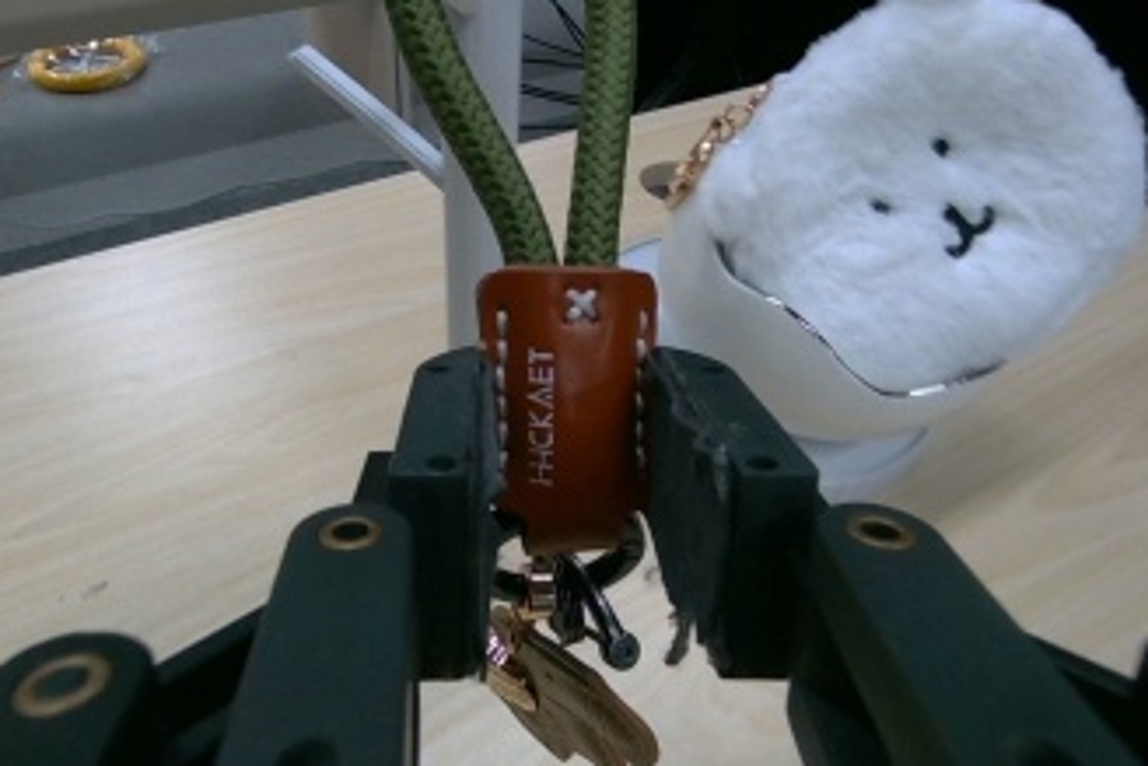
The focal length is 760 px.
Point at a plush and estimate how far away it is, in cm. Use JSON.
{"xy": [918, 201], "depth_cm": 25.6}
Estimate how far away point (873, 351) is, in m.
0.25
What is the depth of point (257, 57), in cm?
177.0
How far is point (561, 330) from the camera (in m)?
0.10
